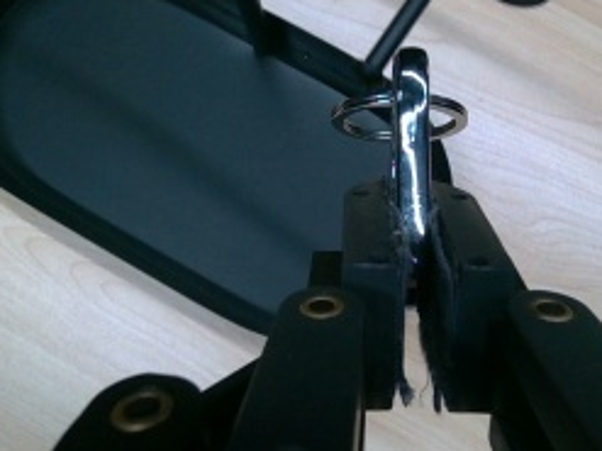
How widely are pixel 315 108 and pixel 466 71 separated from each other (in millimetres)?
95

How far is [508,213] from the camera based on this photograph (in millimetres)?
298

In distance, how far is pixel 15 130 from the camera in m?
0.33

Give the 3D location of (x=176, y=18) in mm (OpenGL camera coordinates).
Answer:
(-74, 126, -326)

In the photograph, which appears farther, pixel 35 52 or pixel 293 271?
pixel 35 52

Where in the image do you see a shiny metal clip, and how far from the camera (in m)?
(408, 145), 0.081 m

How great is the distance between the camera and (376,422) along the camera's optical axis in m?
0.29

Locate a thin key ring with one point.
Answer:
[364, 113]

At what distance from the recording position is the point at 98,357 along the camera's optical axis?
1.020 ft

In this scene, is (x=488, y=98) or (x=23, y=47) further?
(x=23, y=47)

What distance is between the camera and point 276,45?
31.2cm

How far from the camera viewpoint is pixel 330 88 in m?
0.31

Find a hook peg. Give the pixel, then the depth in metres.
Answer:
(413, 18), 0.119 metres

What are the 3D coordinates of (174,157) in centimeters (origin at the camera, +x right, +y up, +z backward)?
(-7.3, 4.0, -31.9)

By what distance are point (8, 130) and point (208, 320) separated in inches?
6.42

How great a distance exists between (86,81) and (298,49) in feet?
0.42

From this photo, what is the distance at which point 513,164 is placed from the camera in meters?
0.30

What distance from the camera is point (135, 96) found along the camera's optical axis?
32.5 centimetres

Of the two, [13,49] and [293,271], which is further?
[13,49]

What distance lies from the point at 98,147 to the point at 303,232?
0.429ft
